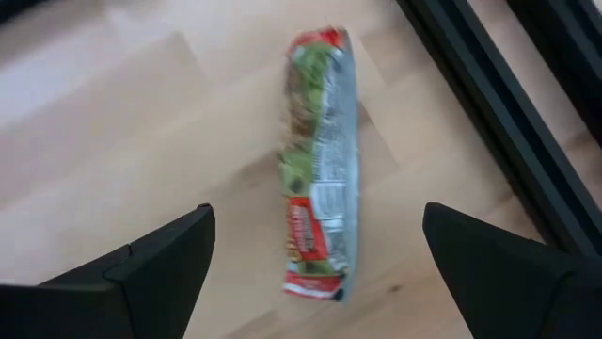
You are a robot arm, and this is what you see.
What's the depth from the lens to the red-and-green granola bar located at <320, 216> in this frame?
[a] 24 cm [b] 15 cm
b
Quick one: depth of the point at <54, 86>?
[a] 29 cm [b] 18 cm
b
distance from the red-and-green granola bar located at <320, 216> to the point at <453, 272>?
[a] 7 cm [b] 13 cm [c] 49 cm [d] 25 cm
a
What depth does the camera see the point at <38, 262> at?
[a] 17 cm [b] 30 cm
a
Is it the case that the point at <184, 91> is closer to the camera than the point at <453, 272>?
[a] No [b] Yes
a
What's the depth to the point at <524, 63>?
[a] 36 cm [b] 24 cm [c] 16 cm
c
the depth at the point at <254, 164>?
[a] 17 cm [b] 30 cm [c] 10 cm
a
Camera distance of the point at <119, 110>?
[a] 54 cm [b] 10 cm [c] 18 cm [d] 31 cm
c
